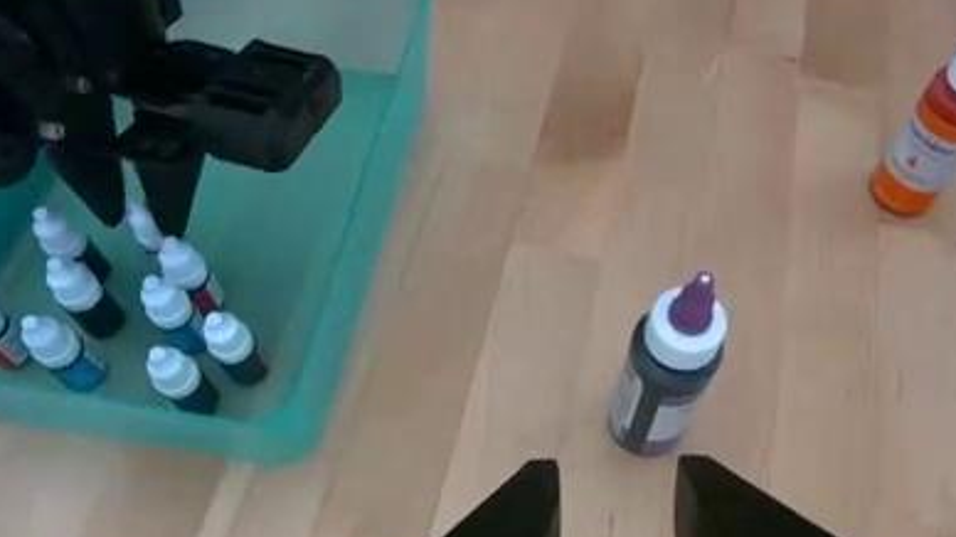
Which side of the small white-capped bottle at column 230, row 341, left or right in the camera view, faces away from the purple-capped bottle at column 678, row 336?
left
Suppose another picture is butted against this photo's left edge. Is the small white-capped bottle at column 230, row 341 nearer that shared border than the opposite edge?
yes
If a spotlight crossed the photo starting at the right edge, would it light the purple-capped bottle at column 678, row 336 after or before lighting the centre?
before
